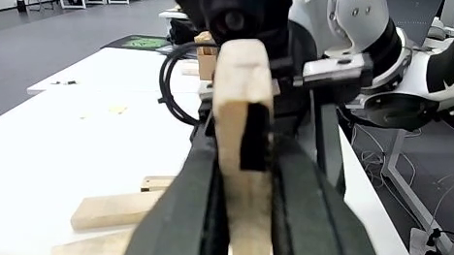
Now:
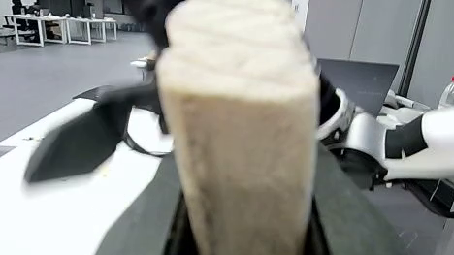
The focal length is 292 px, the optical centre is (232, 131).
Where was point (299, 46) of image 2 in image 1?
moved
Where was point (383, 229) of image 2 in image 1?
on the gripper
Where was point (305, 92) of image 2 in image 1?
moved
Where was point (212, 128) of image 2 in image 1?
moved
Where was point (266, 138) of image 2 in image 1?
moved
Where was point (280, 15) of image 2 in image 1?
moved
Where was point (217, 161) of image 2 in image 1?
moved
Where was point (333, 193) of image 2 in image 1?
on the gripper
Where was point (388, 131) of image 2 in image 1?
moved
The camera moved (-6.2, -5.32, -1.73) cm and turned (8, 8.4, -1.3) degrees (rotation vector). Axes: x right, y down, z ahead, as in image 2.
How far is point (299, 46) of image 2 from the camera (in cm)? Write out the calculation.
Same point in image 1: it moved, so can't triangulate
Estimated depth: about 6.2 cm
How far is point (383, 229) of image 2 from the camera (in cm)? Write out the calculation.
Same point in image 1: it moves with the camera, so can't triangulate
Estimated depth: about 5.7 cm
